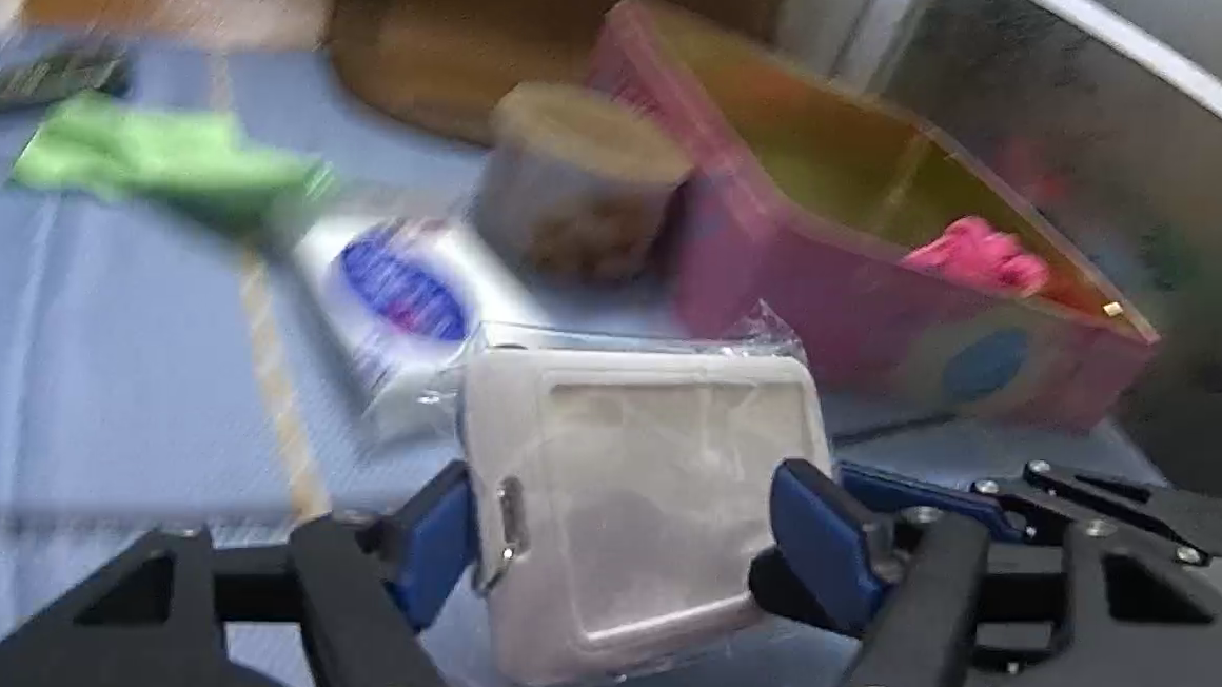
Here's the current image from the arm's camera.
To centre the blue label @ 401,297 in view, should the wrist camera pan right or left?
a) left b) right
a) left
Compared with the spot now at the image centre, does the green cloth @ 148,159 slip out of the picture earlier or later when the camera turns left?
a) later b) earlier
a) later
